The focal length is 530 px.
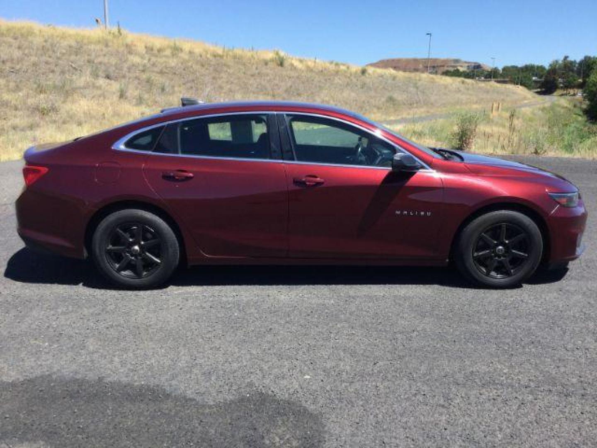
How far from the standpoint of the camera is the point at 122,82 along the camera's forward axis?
30.0 m

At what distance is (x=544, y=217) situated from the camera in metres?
4.50

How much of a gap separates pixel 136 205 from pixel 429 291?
262 cm

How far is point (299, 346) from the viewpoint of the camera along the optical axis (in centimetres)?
357

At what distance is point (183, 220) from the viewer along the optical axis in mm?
4430

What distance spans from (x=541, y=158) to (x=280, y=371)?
12.1 metres

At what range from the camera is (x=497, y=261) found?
456 cm

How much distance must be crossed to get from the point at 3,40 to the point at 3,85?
9.42 metres

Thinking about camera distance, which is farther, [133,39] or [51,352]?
[133,39]

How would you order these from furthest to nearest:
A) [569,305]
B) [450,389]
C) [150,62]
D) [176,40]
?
1. [176,40]
2. [150,62]
3. [569,305]
4. [450,389]

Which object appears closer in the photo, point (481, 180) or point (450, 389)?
point (450, 389)

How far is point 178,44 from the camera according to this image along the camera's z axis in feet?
142

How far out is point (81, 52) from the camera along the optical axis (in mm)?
33281

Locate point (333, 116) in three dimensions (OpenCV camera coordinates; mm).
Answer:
(305, -926, 4531)

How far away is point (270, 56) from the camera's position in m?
47.9

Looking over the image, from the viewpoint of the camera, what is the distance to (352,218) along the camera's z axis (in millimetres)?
4434

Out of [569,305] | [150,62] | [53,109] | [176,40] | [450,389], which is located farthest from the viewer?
[176,40]

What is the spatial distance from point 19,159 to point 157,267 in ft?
31.2

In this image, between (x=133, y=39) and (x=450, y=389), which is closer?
(x=450, y=389)

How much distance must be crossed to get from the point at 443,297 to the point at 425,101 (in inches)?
1987

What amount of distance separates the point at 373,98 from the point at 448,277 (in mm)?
42577

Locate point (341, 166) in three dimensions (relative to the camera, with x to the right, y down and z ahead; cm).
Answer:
(36, -49, 443)

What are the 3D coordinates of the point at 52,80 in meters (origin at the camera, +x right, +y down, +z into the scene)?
(-12.41, -7.26, 26.59)
